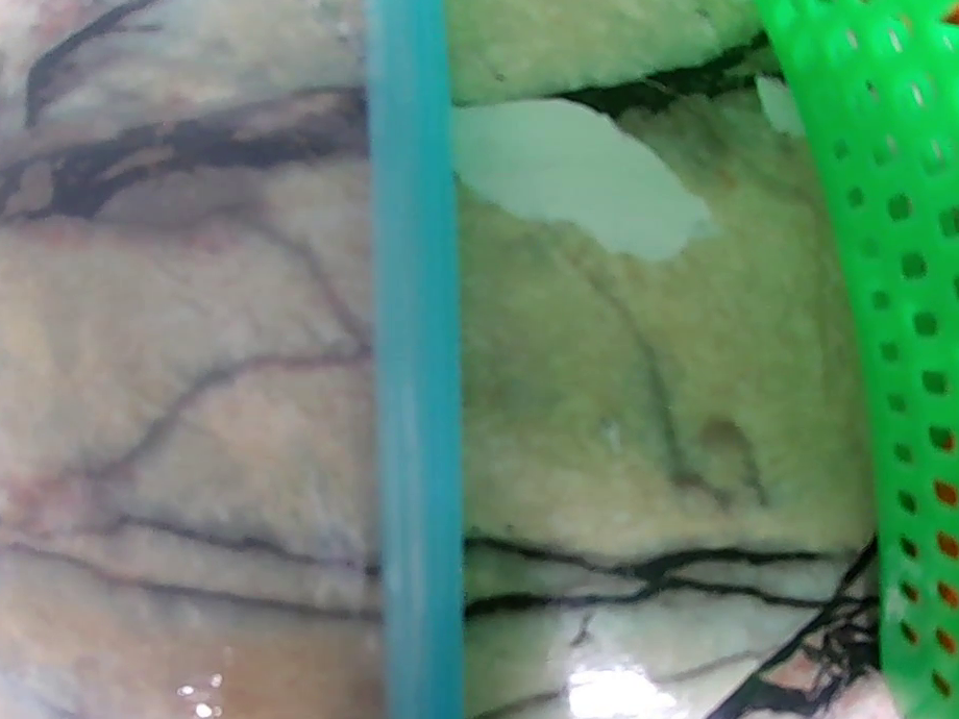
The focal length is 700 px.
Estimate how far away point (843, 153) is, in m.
0.080
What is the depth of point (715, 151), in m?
0.097
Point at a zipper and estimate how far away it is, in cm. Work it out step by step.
Pixel: (419, 321)
Edges: (377, 438), (460, 436)
Apparent size = sqrt((460 - 377)^2 + (438 - 436)^2) = 83 px
Real size ≈ 1.2 cm
Distance = focal length * real size / apparent size = 700 * 1.2 / 83 = 10.1 cm
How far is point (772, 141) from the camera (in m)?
0.097
